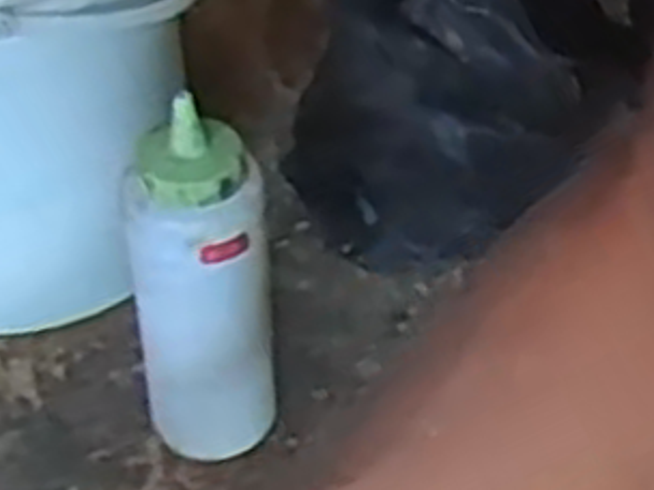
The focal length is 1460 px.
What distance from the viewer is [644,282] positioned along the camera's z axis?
14.72 inches

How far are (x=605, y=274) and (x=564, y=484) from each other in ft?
0.19

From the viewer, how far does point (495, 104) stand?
0.66m

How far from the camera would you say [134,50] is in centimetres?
63.8

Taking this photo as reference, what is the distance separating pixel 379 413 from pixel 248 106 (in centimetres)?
45.9

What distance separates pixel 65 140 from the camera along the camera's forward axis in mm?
654

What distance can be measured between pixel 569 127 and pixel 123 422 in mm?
243

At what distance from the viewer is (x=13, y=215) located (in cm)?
67.5

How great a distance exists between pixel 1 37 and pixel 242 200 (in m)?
0.12

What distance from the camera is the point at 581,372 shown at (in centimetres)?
38.1

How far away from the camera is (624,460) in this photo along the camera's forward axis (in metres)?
0.39

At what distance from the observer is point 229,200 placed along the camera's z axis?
56.6 centimetres

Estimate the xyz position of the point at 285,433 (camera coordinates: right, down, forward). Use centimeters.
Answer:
(-1.8, 8.5, 68.0)

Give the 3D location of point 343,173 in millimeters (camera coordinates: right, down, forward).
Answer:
(9, -36, 741)

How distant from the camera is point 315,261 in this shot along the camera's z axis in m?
0.75

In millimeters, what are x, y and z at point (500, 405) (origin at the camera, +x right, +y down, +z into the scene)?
(46, 43, 389)
